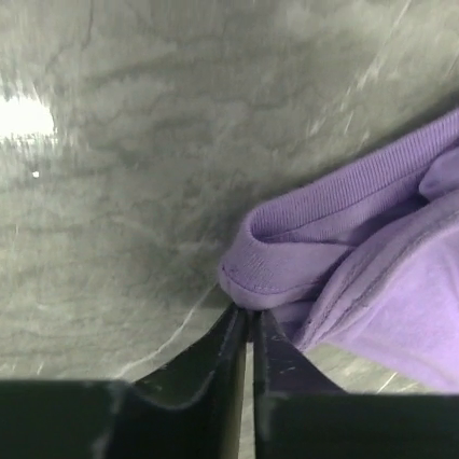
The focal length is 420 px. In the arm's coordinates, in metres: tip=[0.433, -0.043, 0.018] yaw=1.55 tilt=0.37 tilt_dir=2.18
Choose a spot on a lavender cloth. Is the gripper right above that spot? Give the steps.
Lavender cloth: pixel (449, 258)
Going straight down, the gripper lands at: (246, 300)
Offset right in the picture: about 0.071 m
Offset up in the picture: about 0.015 m
Picture right, in the arm's axes = (cos(yaw), sin(yaw)) = (cos(1.55), sin(1.55)) = (0.021, 1.000)
Picture up, in the arm's axes = (-sin(yaw), cos(yaw)) = (-1.000, 0.021)
Move = offset right * picture right + offset up * picture up = 0.071 * (0.021, 1.000) + 0.015 * (-1.000, 0.021) = (-0.014, 0.071) m
New position = tip + move = (0.433, -0.043) + (-0.014, 0.071) = (0.419, 0.028) m
Distance to move = sqrt((-0.014)^2 + 0.071^2) = 0.072 m
Lined up (within 0.02 m)? 0.072 >= 0.02, so no
